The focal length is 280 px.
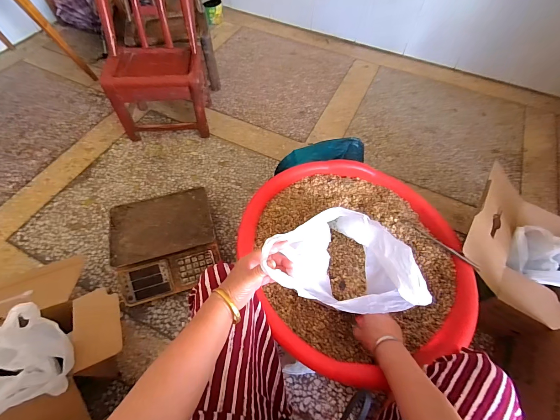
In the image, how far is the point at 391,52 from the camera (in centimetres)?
191.7

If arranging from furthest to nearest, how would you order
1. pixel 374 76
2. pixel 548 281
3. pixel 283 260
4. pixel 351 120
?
pixel 374 76 > pixel 351 120 > pixel 548 281 > pixel 283 260

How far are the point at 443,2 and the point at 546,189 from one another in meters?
1.135

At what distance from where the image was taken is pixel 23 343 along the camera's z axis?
590mm

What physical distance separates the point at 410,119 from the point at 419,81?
15.57 inches

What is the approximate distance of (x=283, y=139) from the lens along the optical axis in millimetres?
1373

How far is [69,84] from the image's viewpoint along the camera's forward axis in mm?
1540

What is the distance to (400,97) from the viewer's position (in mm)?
1614

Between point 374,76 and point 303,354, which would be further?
point 374,76

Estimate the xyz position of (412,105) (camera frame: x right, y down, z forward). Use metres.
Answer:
(0.748, -0.588, 1.578)

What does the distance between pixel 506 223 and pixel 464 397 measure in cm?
64.0

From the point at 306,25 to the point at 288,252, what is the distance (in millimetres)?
2068

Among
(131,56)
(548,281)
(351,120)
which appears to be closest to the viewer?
(548,281)

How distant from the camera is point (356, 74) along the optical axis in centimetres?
173.3

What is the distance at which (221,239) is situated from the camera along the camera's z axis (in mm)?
1075

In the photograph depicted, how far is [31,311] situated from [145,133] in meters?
0.991

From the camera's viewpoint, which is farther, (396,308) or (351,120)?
(351,120)

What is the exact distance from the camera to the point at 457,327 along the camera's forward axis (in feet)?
2.031

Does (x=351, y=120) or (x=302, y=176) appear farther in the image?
(x=351, y=120)

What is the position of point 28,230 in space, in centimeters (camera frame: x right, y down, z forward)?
(-97.9, 8.1, 109.1)

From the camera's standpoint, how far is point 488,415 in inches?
16.15

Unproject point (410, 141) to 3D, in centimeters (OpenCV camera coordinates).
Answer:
(66.5, -34.8, 142.8)

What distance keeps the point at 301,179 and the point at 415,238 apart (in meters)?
0.359
